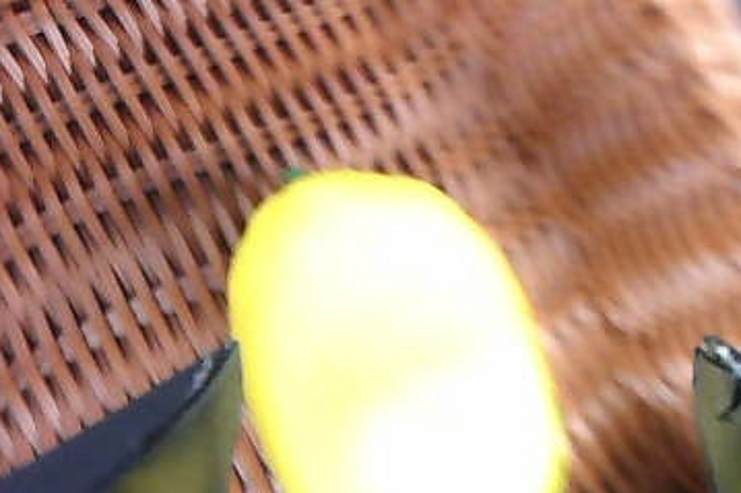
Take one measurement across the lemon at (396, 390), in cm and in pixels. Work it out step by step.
Physical size ≈ 5.2 cm
Edges: (257, 426), (543, 354)
Size in the image = √((543 - 257)² + (426 - 354)²) = 295 px
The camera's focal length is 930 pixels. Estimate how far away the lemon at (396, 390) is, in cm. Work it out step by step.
Distance from the camera = focal length · physical size / size in the image = 930 · 5.2 / 295 = 16.4 cm
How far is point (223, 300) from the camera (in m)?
0.204
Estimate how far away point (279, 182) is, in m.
0.208
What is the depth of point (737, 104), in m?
0.172
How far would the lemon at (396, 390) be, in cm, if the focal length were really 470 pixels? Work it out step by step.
Distance from the camera = focal length · physical size / size in the image = 470 · 5.2 / 295 = 8.3 cm
